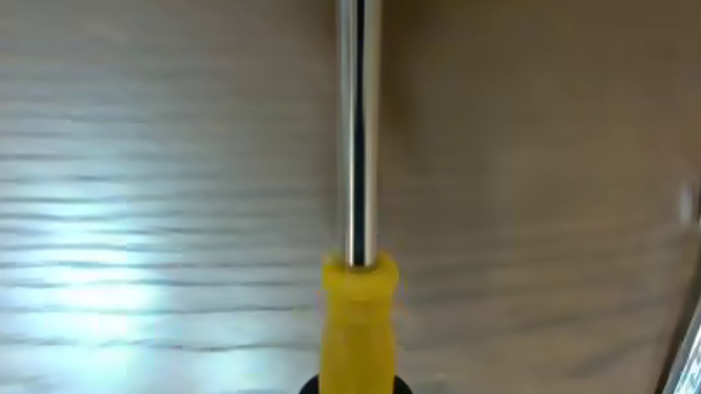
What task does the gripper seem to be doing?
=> It seems to be grasping or holding a screwdriver by its handle.
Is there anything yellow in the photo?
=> Yes, the handle.
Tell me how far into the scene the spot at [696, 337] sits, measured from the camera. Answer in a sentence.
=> I'd estimate 179 millimeters.
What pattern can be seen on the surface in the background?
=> It has dark, roughly horizontal wavy lines like wood grain.
